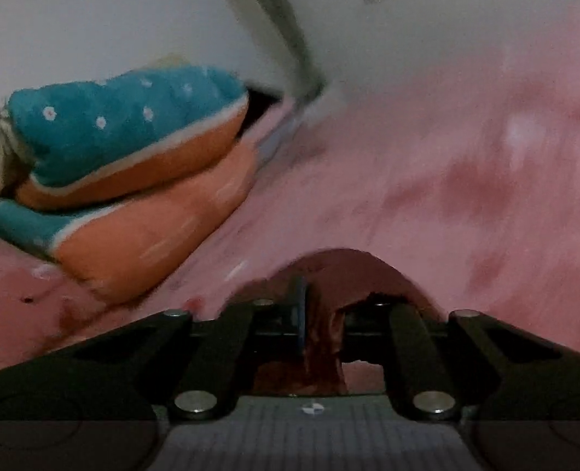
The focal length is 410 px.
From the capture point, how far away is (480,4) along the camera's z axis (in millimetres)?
1742

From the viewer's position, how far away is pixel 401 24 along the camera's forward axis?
1993 mm

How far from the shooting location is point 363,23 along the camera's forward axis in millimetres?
2074

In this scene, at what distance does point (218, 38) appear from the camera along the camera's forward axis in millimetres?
2061

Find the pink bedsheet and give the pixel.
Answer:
[558, 167]

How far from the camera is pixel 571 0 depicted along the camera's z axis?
149.5 cm

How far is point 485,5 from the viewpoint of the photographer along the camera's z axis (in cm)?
173.6
